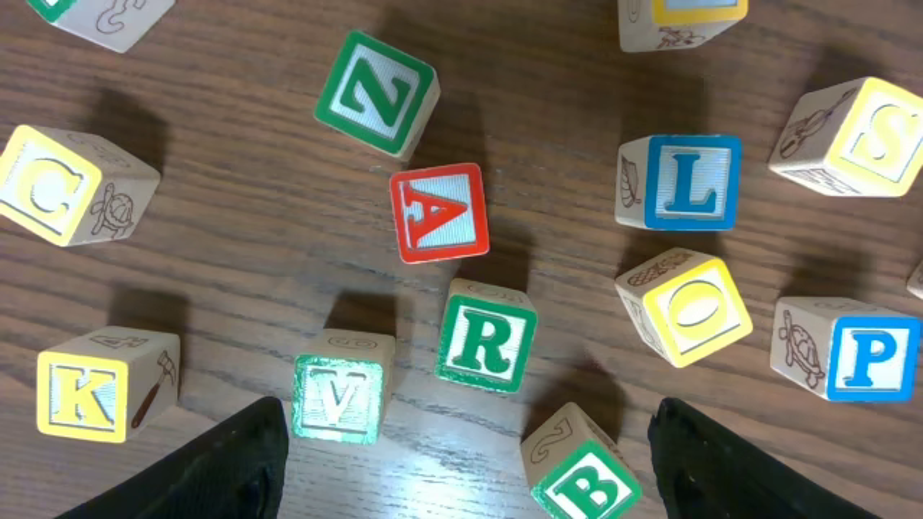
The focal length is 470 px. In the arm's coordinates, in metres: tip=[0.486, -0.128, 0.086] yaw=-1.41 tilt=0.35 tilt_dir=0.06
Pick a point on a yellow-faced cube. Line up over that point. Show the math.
Yellow-faced cube: at (78, 188)
Spot straight below the gripper: (454, 341)
Gap right in the picture ≈ -0.120 m
Gap up in the picture ≈ 0.050 m
Picture right, in the arm's axes = (cos(yaw), sin(yaw)) = (cos(-1.41), sin(-1.41)) = (0.160, -0.987)
Picture up, in the arm's axes = (-sin(yaw), cos(yaw)) = (0.987, 0.160)
Move = gap right × picture right + gap up × picture up = -0.120 × (0.160, -0.987) + 0.050 × (0.987, 0.160) = (0.030, 0.126) m
New position = tip + move = (0.486, -0.128) + (0.030, 0.126) = (0.516, -0.002) m
Length of the move = √(0.030² + 0.126²) = 0.130 m
Lined up before the move (within 0.02 m)? 0.130 ≥ 0.02, so no
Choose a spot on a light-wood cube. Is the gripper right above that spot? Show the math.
Light-wood cube: at (584, 485)
Spot straight below the gripper: (454, 341)
Gap right in the picture ≈ 0.046 m
Gap up in the picture ≈ -0.052 m
Picture right, in the arm's axes = (cos(yaw), sin(yaw)) = (cos(-1.41), sin(-1.41)) = (0.160, -0.987)
Picture up, in the arm's axes = (-sin(yaw), cos(yaw)) = (0.987, 0.160)
Move = gap right × picture right + gap up × picture up = 0.046 × (0.160, -0.987) + (-0.052) × (0.987, 0.160) = (-0.044, -0.054) m
New position = tip + move = (0.486, -0.128) + (-0.044, -0.054) = (0.442, -0.182) m
Length of the move = √((-0.044)² + (-0.054)²) = 0.070 m
Lined up (within 0.02 m)? 0.070 ≥ 0.02, so no
